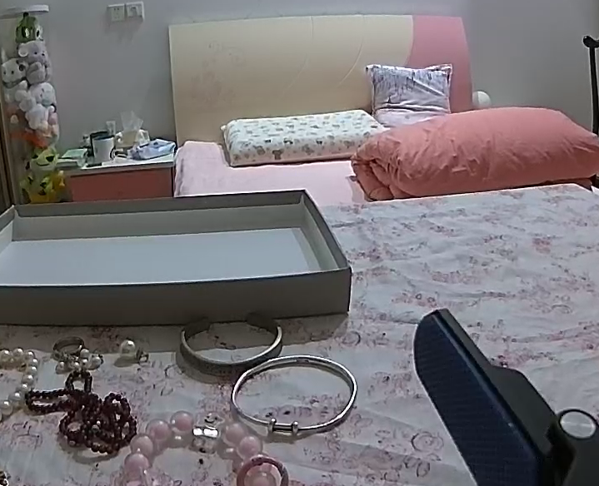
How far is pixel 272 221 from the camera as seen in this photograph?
1.774 feet

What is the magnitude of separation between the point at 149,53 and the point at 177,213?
1.93 metres

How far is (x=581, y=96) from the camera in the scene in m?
2.69

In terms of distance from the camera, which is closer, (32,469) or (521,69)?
(32,469)

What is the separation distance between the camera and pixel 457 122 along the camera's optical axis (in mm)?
1438

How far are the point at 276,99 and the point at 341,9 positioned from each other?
21.72 inches

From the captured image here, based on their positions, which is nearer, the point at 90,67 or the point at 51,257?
the point at 51,257

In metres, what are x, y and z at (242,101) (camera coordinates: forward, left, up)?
(2.274, 0.251, 0.645)

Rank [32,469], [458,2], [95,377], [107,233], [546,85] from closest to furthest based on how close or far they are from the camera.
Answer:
[32,469] → [95,377] → [107,233] → [458,2] → [546,85]

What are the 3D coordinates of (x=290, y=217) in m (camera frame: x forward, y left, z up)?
(0.542, 0.010, 0.027)

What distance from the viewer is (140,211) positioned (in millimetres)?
528

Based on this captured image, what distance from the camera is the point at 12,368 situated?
29.4cm

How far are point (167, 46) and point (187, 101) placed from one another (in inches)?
11.21

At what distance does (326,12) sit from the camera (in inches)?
89.38

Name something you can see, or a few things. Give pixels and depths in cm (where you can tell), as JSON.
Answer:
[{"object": "pink duvet", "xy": [479, 147], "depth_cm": 130.6}, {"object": "empty grey tray", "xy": [137, 295], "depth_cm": 34.3}, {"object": "dark red bead string", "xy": [92, 414]}, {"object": "pearl bracelet", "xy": [4, 384]}]

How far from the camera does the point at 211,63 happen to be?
2.20 meters

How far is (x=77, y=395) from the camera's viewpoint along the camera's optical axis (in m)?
0.27

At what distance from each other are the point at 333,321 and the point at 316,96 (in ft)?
6.87
